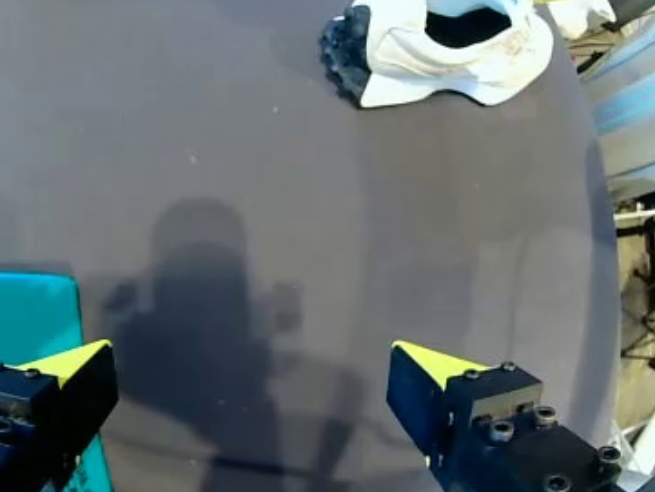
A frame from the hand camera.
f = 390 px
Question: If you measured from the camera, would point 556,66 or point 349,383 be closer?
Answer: Point 349,383

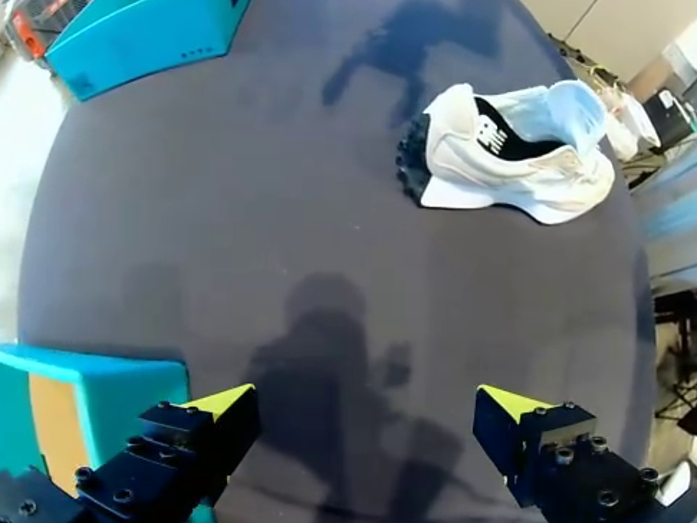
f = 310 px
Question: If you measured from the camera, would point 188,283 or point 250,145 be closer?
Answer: Point 188,283

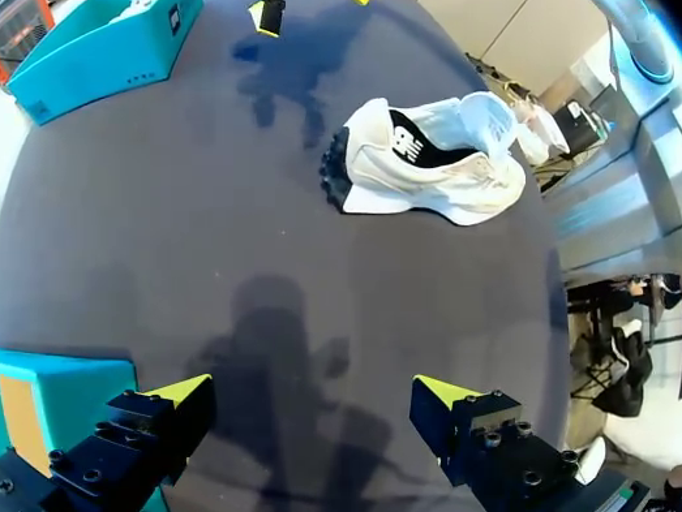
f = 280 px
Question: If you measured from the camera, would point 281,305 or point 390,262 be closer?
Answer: Point 281,305

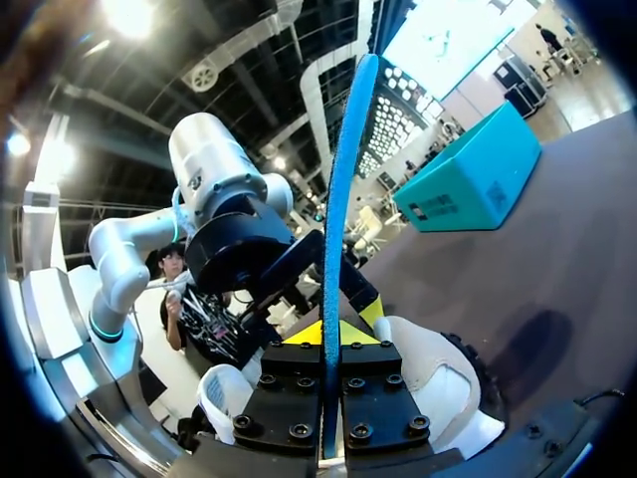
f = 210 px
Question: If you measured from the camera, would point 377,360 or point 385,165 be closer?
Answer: Point 377,360

